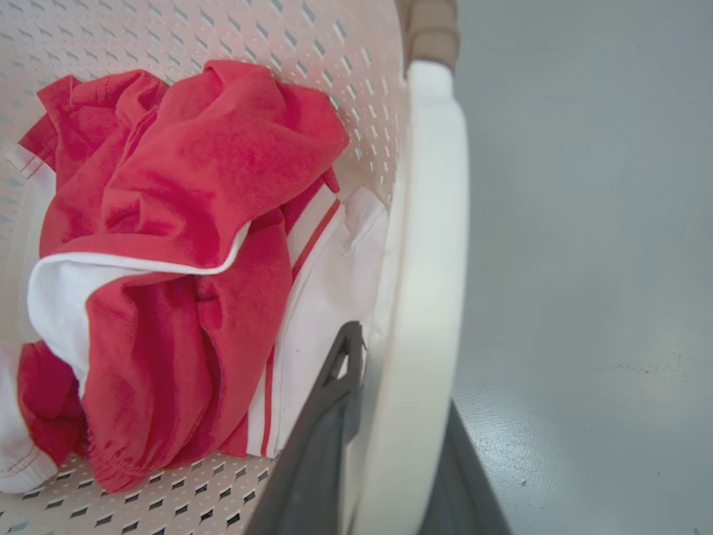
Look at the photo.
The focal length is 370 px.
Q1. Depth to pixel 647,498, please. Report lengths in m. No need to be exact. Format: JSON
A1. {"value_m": 0.18}

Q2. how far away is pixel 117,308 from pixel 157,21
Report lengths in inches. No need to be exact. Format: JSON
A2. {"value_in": 4}

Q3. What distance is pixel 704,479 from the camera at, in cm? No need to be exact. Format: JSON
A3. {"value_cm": 18}

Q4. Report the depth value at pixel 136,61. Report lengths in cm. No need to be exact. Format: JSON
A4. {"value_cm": 16}

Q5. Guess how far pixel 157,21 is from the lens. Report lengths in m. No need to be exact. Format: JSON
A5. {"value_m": 0.14}

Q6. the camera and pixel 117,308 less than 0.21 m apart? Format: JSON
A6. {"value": true}

